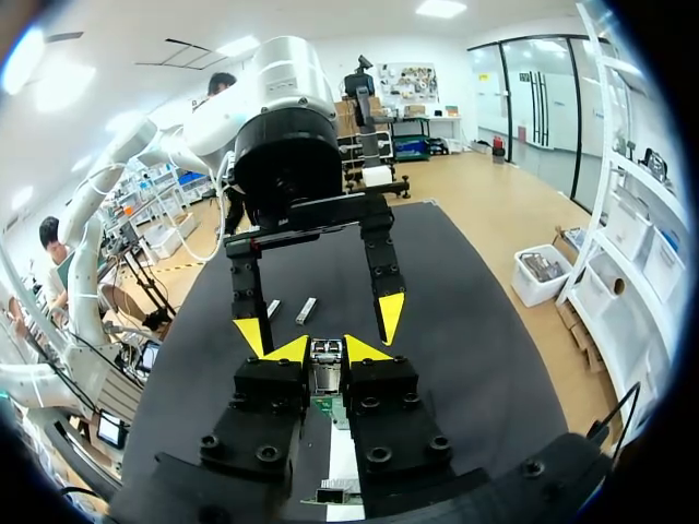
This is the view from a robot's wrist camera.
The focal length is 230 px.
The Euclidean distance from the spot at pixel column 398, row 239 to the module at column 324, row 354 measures 17 in.
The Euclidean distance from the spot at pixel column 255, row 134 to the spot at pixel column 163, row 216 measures 164 in.
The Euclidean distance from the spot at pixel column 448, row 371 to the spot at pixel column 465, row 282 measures 7 in.
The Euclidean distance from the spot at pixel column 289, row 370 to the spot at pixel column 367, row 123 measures 89 in.
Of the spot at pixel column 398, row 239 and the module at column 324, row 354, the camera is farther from the spot at pixel column 398, row 239.
